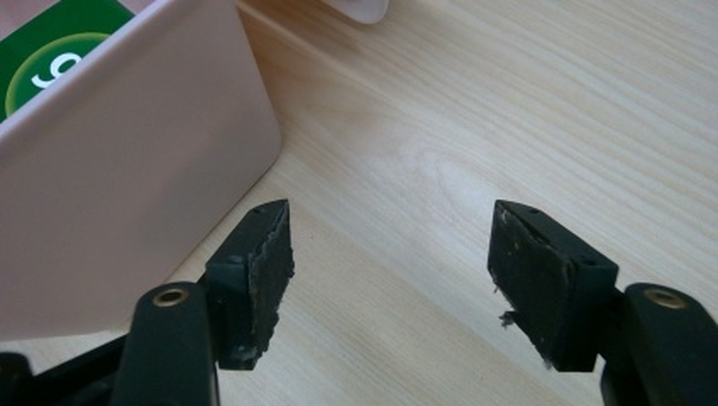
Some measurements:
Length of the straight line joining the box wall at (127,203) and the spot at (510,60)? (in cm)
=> 23.2
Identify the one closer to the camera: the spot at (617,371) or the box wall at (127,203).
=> spot at (617,371)
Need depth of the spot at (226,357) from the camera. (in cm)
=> 7.2
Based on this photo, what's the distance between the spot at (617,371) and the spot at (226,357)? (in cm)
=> 7.3
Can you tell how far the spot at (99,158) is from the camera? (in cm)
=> 11.0
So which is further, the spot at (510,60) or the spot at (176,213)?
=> spot at (510,60)
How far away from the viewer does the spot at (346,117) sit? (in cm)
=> 22.7
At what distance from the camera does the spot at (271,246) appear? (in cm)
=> 8.3
